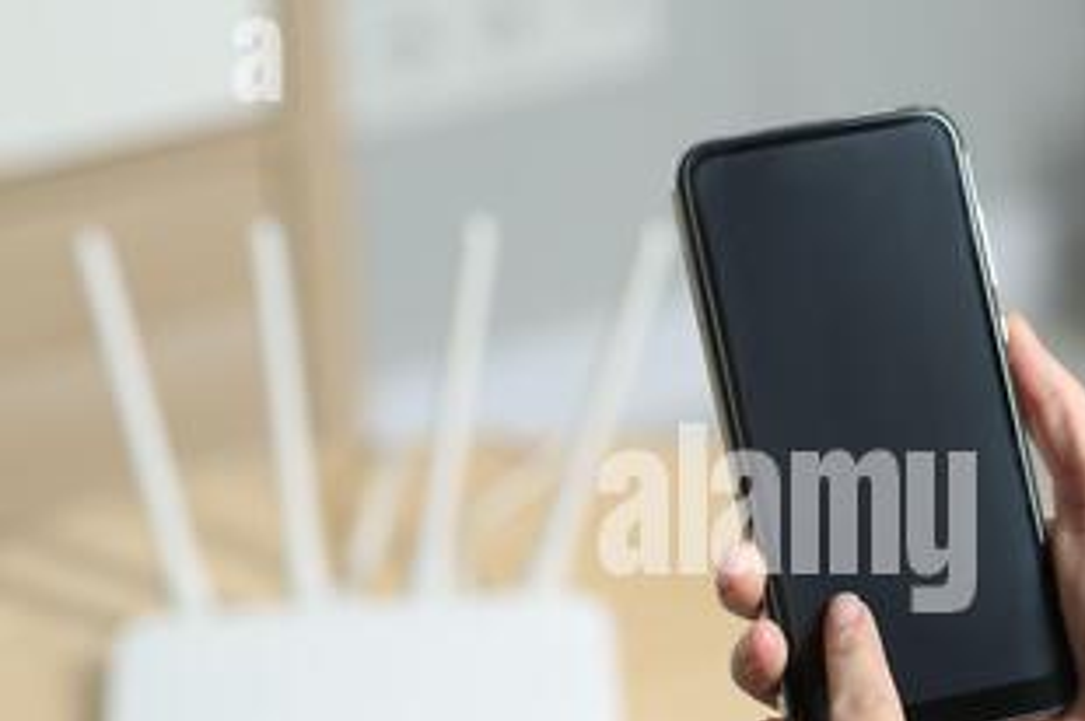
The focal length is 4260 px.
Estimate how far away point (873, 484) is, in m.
1.14
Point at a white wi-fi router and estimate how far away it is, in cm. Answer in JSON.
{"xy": [344, 635], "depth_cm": 154.0}
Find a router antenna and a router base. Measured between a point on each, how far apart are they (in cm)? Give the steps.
Router antenna: pixel (141, 421), depth ≈ 156.2 cm
Router base: pixel (362, 687), depth ≈ 151.2 cm
Difference across the image ≈ 12.9 cm
Depth difference = 156.2 - 151.2 = 5.0 cm
Total distance = √(difference across the image² + depth difference²) = √(12.9² + 5.0²) = 13.8 cm
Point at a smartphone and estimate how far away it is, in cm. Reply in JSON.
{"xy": [873, 411], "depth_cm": 113.9}
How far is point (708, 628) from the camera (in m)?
1.58
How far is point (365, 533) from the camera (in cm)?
161.0
